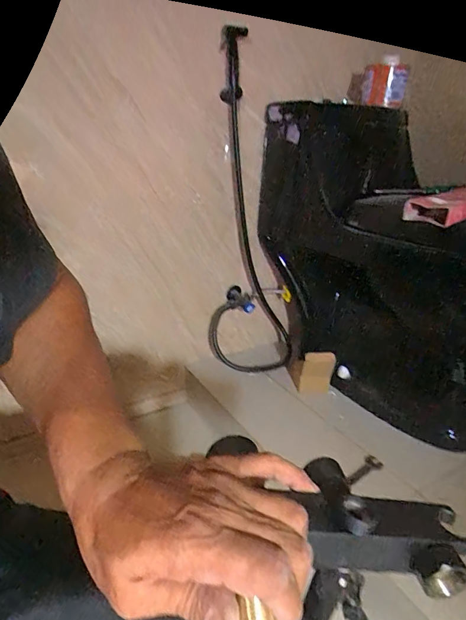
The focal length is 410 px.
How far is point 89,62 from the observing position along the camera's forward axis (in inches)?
31.08

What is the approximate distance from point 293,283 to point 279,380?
0.255m

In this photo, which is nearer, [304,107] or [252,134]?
[304,107]

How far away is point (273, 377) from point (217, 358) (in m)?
0.159

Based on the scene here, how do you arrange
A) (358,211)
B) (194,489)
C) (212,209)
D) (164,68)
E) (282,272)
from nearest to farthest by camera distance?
(194,489)
(358,211)
(164,68)
(212,209)
(282,272)

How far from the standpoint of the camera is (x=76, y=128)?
821 mm

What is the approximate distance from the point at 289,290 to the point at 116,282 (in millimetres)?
446

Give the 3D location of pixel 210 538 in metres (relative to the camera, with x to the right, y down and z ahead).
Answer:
(-0.012, 0.116, 0.209)

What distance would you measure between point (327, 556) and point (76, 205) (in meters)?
0.805

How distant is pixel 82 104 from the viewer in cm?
81.8

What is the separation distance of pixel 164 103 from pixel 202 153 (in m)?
0.129

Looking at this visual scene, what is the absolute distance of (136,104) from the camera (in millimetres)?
852

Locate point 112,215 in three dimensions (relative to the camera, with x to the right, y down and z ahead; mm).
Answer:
(-261, -204, 891)

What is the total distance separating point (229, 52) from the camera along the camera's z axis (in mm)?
870

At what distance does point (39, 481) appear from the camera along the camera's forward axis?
1.284 feet

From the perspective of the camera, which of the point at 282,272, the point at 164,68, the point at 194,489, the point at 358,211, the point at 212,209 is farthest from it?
the point at 282,272

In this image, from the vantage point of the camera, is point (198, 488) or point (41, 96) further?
point (41, 96)

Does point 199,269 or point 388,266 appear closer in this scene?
point 388,266

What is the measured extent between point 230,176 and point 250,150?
9.6 cm

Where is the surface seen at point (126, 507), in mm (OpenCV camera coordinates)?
(-60, 111, 231)

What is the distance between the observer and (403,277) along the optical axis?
2.624ft

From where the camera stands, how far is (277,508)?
0.242m

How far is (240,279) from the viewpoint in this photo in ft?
3.549
